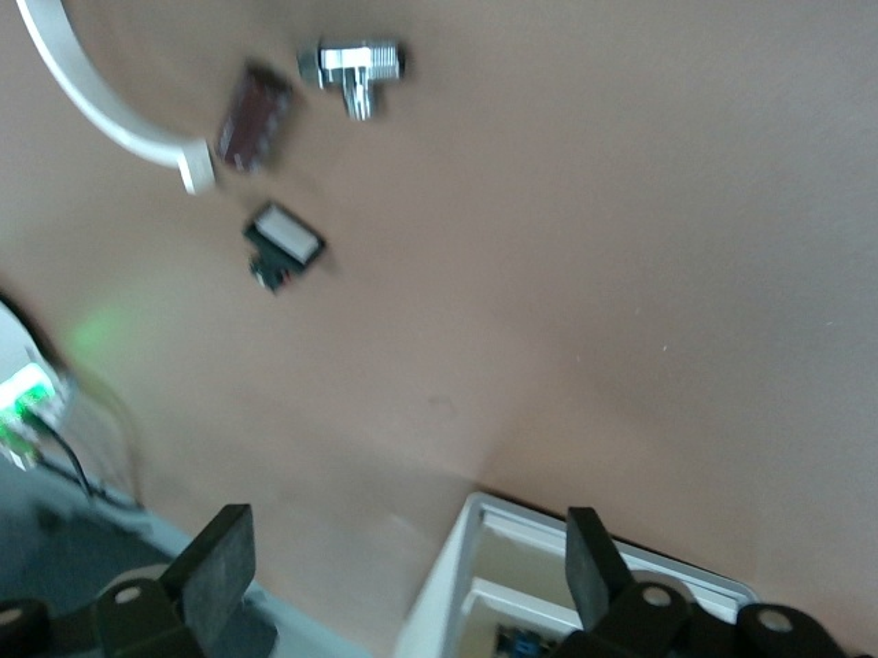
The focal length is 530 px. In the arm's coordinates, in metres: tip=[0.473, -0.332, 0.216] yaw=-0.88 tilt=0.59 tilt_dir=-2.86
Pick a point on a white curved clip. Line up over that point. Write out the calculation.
White curved clip: pixel (157, 150)
Going straight down, the gripper lands at: (516, 229)
Error right in the image ≈ -0.239 m
Error up in the image ≈ 0.044 m
Image right, in the arm's axes = (cos(yaw), sin(yaw)) = (cos(-0.88), sin(-0.88)) = (0.637, -0.771)
Image up, in the arm's axes = (-sin(yaw), cos(yaw)) = (0.771, 0.637)
Move = error right * image right + error up * image up = -0.239 * (0.637, -0.771) + 0.044 * (0.771, 0.637) = (-0.118, 0.212) m
Goal = tip + move = (0.473, -0.332) + (-0.118, 0.212) = (0.355, -0.120) m
Length of the move = sqrt((-0.118)^2 + 0.212^2) = 0.243 m
Lined up before the move (within 0.02 m)? 0.243 >= 0.02, so no
